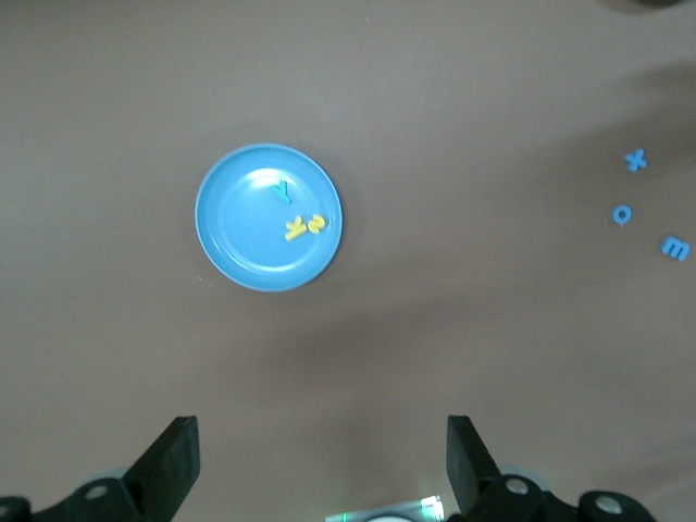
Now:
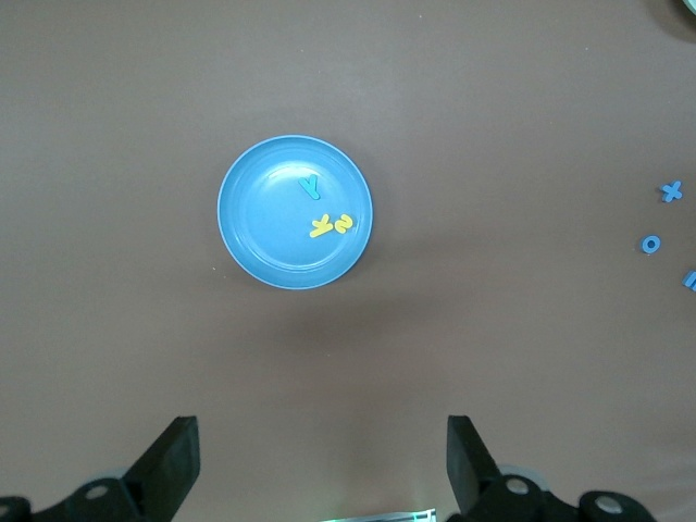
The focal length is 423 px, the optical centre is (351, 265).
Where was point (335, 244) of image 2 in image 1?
[310, 244]
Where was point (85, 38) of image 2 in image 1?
[62, 76]
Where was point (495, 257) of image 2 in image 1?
[467, 242]
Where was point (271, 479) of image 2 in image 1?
[274, 478]
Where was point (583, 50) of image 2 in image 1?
[529, 34]
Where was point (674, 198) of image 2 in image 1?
[639, 167]
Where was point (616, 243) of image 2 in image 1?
[586, 217]
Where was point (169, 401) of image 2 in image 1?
[170, 409]
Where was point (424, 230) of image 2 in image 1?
[395, 222]
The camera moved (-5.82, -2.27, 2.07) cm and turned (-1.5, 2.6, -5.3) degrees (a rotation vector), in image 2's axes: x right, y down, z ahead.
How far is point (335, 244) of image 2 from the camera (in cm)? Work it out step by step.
Match in image 1: (310, 244)
Lens distortion: small
With the camera's turn undone = (310, 244) rotated by (1.5, -2.6, 5.3) degrees = (293, 228)
Disparity in x = 293 - 335 = -42 px
Pixels from centre = 293 - 351 = -58 px
Depth = (focal length * move right - pixels from centre * move ahead) / disparity = (423 * (-5.82) - (-58) * 2.07) / (-42) = (-2461.86 - (-120.06)) / (-42) = -2341.8 / (-42) = 55.8 cm
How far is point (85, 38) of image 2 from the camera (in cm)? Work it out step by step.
Match in image 1: (62, 76)
Lens distortion: small
With the camera's turn undone = (62, 76) rotated by (1.5, -2.6, 5.3) degrees = (49, 28)
Disparity in x = 49 - 85 = -36 px
Pixels from centre = 49 - 351 = -302 px
Depth = (focal length * move right - pixels from centre * move ahead) / disparity = (423 * (-5.82) - (-302) * 2.07) / (-36) = (-2461.86 - (-625.14)) / (-36) = -1836.72 / (-36) = 51.0 cm
